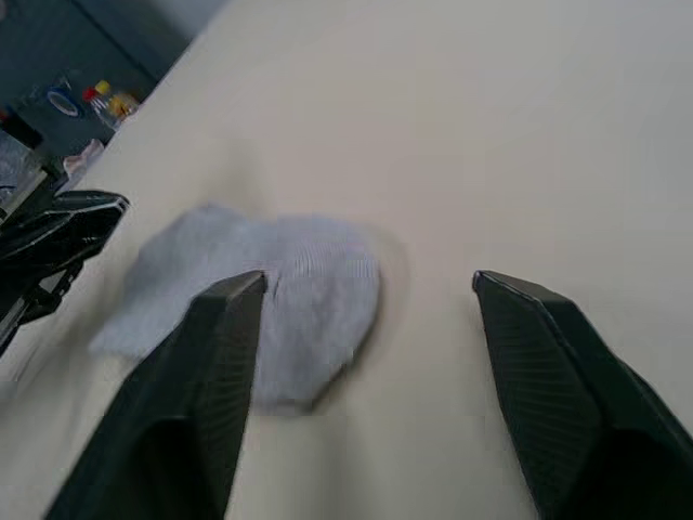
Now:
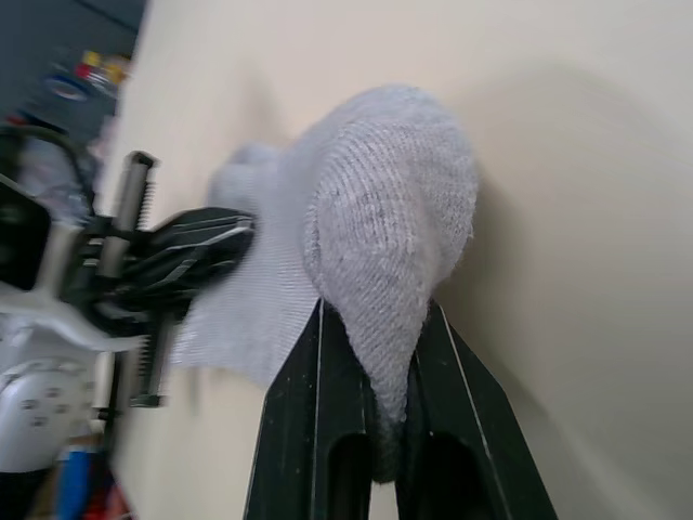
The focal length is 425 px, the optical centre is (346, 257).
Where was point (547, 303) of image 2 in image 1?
[410, 347]
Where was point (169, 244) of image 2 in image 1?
moved
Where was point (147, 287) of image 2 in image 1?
moved
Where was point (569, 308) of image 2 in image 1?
[422, 352]
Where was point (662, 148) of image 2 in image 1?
[498, 266]
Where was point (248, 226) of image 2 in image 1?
moved
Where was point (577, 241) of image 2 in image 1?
[438, 310]
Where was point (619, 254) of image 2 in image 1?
[460, 323]
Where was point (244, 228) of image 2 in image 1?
moved
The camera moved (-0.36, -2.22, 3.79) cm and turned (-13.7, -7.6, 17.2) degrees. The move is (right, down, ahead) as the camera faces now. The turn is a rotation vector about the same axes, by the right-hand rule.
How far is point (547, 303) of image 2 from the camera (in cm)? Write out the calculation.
Match in image 1: (410, 347)
Lens distortion: small
Without the rotation = (410, 347) rotated by (13.7, 7.6, -17.2) degrees = (476, 215)
Shift in y = 215 − 303 = -88 px
Pixels from centre = 215 − 257 = -42 px
Depth = (focal length × move down − pixels from centre × move ahead) ÷ shift = (425 × (-2.22) − (-42) × 3.79) ÷ (-88) = (-943.5 − (-159.18)) ÷ (-88) = -784.32 ÷ (-88) = 8.9 cm
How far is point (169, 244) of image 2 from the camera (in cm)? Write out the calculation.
Match in image 1: it moved, so can't triangulate
Estimated depth ≈ 19.3 cm
